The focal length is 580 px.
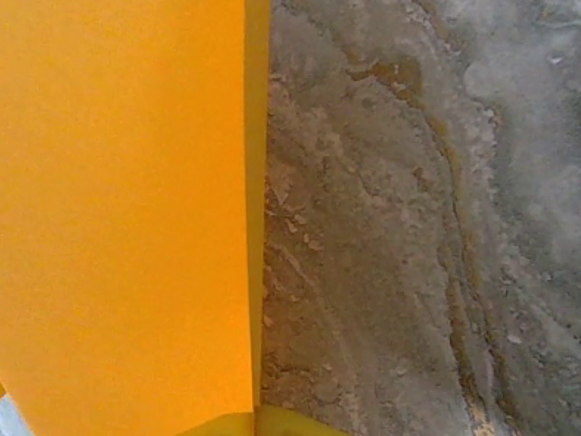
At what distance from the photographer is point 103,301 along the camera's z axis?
0.368 feet

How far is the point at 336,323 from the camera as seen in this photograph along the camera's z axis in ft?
0.39

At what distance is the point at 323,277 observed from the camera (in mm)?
120

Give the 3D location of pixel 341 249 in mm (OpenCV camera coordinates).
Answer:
(10, 6, 117)

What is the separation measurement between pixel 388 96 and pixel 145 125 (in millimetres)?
45

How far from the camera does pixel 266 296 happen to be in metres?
0.13

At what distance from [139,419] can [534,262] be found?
8.3cm

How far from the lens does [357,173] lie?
0.370 feet

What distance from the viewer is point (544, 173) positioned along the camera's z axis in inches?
3.63

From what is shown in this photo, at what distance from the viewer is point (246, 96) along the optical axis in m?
0.10

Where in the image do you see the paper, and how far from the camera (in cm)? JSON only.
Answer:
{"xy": [98, 193], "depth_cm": 10.6}

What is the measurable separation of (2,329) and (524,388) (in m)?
0.10

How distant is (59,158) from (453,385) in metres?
0.08

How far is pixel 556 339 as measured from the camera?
0.09 m

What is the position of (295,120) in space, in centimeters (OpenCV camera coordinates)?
(0.1, -2.0, 12.1)
